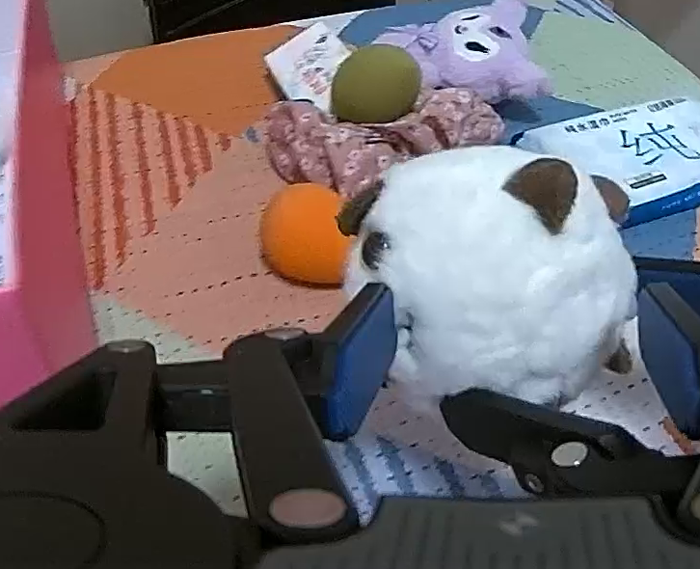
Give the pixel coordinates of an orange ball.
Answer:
(305, 246)

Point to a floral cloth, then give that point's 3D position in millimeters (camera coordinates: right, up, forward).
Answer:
(352, 144), at (1, 61, 314)

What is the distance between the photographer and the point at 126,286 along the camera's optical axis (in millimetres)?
311

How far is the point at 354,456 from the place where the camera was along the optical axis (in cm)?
25.2

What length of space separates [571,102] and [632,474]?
318 mm

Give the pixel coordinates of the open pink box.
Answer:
(33, 154)

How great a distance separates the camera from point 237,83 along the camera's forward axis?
0.420m

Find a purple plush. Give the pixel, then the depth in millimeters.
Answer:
(471, 44), 376 millimeters

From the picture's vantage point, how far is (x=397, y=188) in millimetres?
178

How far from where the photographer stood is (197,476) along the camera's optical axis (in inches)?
9.81

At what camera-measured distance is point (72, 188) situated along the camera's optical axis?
1.158ft

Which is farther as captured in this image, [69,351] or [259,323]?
[259,323]

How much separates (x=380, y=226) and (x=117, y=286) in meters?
0.176

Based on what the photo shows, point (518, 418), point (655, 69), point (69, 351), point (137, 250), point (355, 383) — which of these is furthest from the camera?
point (655, 69)

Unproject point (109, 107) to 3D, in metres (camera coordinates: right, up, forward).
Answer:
(-0.147, 0.097, 0.406)

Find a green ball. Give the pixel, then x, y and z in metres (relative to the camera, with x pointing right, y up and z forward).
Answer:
(375, 84), at (0.011, 0.092, 0.324)

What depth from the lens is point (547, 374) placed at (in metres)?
0.170

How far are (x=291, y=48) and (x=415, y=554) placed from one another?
1.251ft

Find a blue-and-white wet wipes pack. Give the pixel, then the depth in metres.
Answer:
[647, 154], 0.332 metres

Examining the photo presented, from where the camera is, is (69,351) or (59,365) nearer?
(59,365)

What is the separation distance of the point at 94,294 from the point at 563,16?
1.222 feet

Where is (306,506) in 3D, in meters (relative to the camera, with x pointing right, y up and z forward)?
(-0.005, -0.022, 0.069)

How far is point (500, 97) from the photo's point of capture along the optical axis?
37.4cm
